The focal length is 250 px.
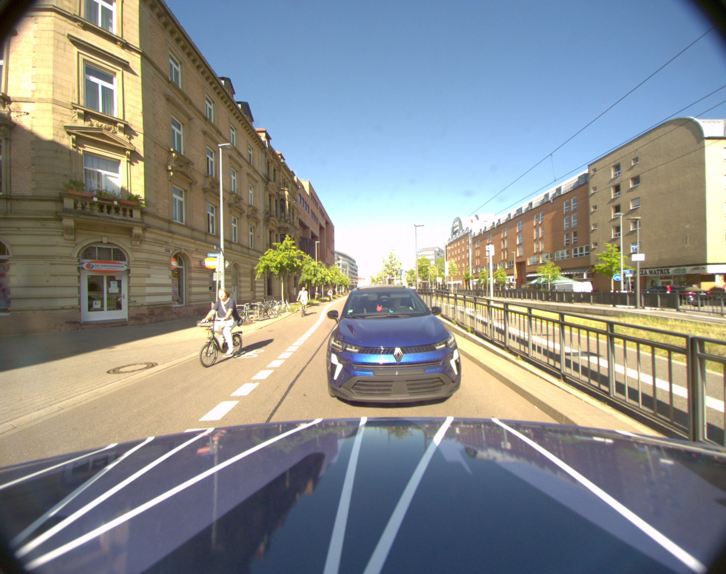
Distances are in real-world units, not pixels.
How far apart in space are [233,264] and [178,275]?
4449mm

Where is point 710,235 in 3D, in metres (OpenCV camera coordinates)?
(34.22, -5.34, 25.19)

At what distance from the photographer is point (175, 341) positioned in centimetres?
894

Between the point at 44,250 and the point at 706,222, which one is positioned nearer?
the point at 44,250

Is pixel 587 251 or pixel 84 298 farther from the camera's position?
pixel 587 251

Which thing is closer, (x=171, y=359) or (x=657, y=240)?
(x=171, y=359)

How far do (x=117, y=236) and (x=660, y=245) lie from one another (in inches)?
1895

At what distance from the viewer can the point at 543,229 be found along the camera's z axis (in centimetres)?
5209

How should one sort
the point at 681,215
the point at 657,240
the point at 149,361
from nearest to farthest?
the point at 149,361, the point at 681,215, the point at 657,240

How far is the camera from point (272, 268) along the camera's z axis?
2243cm

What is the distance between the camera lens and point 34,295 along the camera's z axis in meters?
9.86

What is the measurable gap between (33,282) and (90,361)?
6829 mm

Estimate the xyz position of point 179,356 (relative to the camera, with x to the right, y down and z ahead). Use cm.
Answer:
(-495, 179, 682)

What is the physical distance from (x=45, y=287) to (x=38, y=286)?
10.5 inches

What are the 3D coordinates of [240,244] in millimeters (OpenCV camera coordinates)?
(-10097, -3710, 20784)

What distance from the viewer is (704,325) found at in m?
8.79

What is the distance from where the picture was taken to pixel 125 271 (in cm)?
1135

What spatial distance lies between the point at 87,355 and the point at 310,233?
41.0 m

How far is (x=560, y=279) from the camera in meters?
39.1

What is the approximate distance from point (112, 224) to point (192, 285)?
208 inches

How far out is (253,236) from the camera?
2362 cm

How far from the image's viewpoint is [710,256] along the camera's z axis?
82.7ft

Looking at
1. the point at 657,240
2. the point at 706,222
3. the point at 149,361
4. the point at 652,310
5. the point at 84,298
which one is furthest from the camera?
the point at 657,240
